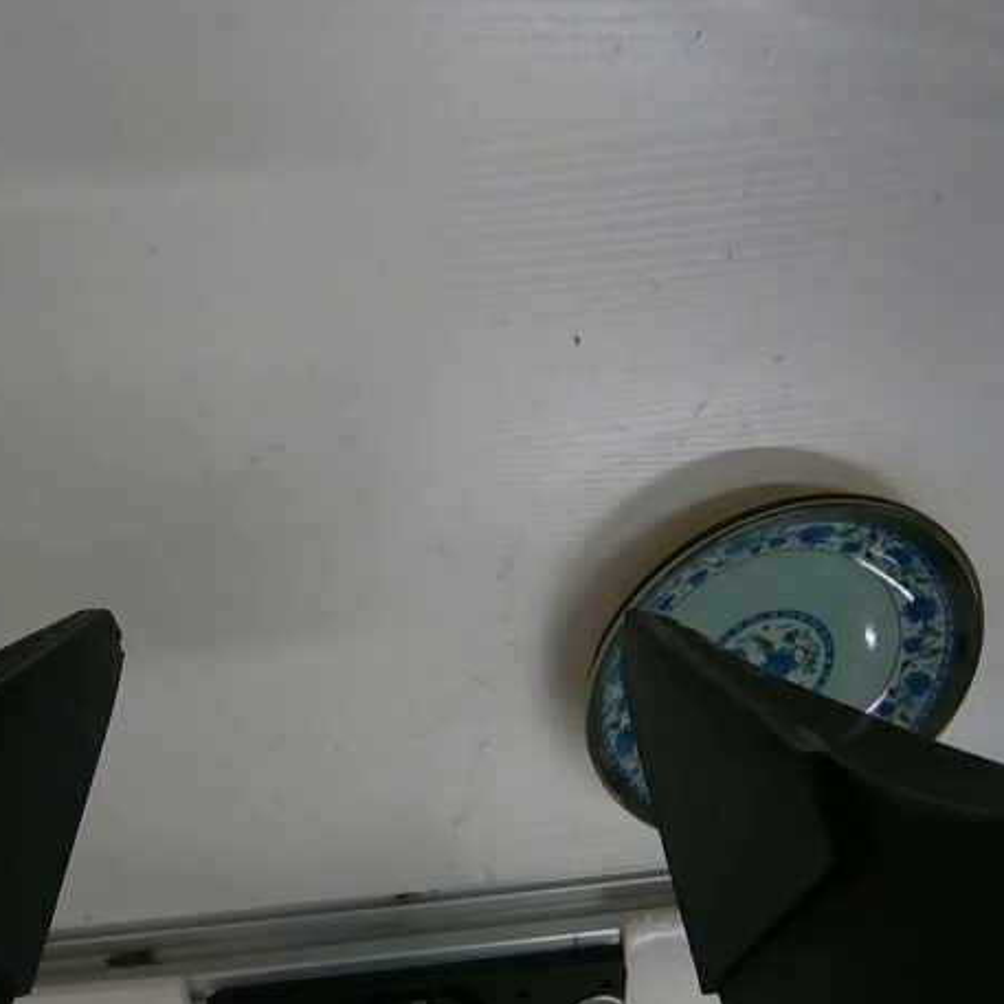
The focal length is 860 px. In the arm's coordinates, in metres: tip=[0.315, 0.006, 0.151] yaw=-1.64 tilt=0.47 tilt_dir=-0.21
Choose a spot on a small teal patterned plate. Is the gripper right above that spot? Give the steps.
Small teal patterned plate: at (842, 594)
Going straight down, the gripper lands at: (349, 410)
Offset right in the image ~ 0.179 m
Offset up in the image ~ -0.075 m
Image right, in the arm's axes = (cos(yaw), sin(yaw)) = (cos(-1.64), sin(-1.64)) = (-0.069, -0.998)
Image up, in the arm's axes = (-sin(yaw), cos(yaw)) = (0.998, -0.069)
Move = offset right * image right + offset up * image up = 0.179 * (-0.069, -0.998) + (-0.075) * (0.998, -0.069) = (-0.087, -0.173) m
Target = tip + move = (0.315, 0.006) + (-0.087, -0.173) = (0.228, -0.167) m
Distance to move = sqrt((-0.087)**2 + (-0.173)**2) = 0.194 m
Lined up (within 0.02 m)? 0.194 >= 0.02, so no
